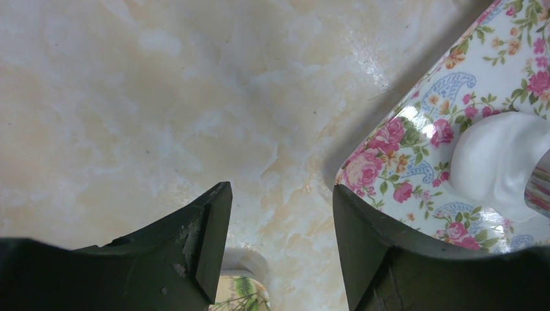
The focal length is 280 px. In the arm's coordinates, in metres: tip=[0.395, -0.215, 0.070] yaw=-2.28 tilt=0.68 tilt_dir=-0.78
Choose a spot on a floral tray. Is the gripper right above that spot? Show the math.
Floral tray: at (488, 79)
Going straight down, the gripper lands at: (275, 169)
Error right in the image ~ 0.148 m
Error up in the image ~ 0.064 m
Image right, in the arm's axes = (cos(yaw), sin(yaw)) = (cos(-2.28), sin(-2.28)) = (-0.651, -0.759)
Image up, in the arm's axes = (-sin(yaw), cos(yaw)) = (0.759, -0.651)
Move = error right * image right + error up * image up = 0.148 * (-0.651, -0.759) + 0.064 * (0.759, -0.651) = (-0.048, -0.154) m
Goal = tip + move = (0.395, -0.215) + (-0.048, -0.154) = (0.347, -0.369) m
Length of the move = sqrt((-0.048)**2 + (-0.154)**2) = 0.161 m
Lined up (within 0.02 m)? 0.161 >= 0.02, so no
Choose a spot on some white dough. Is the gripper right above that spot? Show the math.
White dough: at (502, 146)
Going straight down, the gripper lands at: (275, 169)
Error right in the image ~ 0.156 m
Error up in the image ~ 0.019 m
Image right, in the arm's axes = (cos(yaw), sin(yaw)) = (cos(-2.28), sin(-2.28)) = (-0.651, -0.759)
Image up, in the arm's axes = (-sin(yaw), cos(yaw)) = (0.759, -0.651)
Move = error right * image right + error up * image up = 0.156 * (-0.651, -0.759) + 0.019 * (0.759, -0.651) = (-0.087, -0.131) m
Goal = tip + move = (0.395, -0.215) + (-0.087, -0.131) = (0.308, -0.346) m
Length of the move = sqrt((-0.087)**2 + (-0.131)**2) = 0.157 m
Lined up (within 0.02 m)? 0.157 >= 0.02, so no
